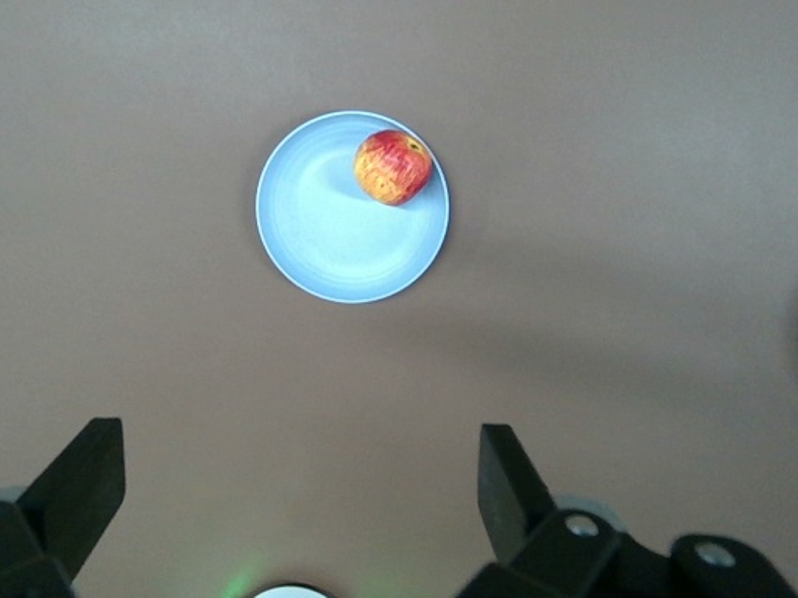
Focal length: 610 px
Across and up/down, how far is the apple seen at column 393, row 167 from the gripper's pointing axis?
0.059m to the right and 0.086m up
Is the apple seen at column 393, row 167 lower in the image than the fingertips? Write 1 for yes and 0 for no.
0
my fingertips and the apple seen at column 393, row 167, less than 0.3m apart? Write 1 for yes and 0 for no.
0
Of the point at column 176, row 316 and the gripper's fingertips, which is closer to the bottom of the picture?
the gripper's fingertips
